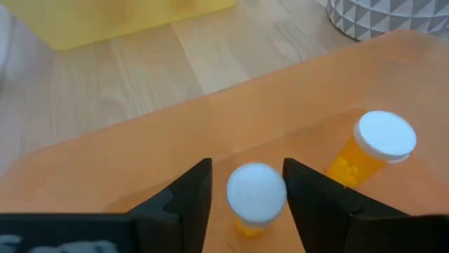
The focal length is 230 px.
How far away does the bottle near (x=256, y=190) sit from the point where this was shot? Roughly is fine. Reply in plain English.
The bottle near (x=256, y=190) appears at a camera distance of 10 centimetres.
